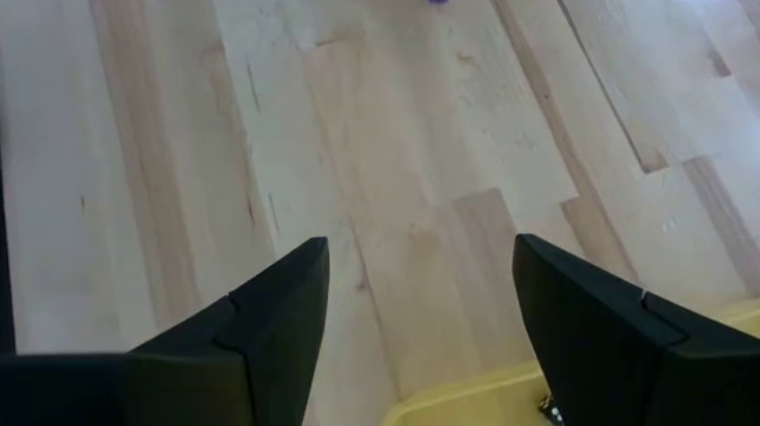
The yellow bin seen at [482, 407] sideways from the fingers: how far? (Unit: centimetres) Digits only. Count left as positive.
-3.7
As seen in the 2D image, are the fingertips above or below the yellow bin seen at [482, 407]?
Above
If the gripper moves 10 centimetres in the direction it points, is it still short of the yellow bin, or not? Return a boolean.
False
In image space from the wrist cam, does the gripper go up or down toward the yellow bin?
down
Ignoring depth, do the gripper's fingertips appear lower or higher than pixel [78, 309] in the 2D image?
Higher
